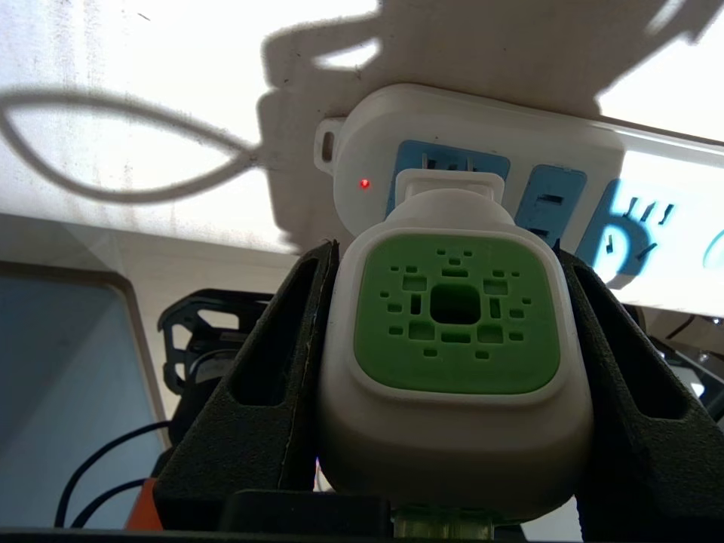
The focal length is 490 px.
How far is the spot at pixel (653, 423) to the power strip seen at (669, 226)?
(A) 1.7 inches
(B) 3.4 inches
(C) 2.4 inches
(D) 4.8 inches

D

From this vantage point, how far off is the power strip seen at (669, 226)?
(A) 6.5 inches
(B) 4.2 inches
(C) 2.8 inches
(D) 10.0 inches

A

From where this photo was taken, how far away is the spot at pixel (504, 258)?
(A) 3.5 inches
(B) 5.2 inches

A

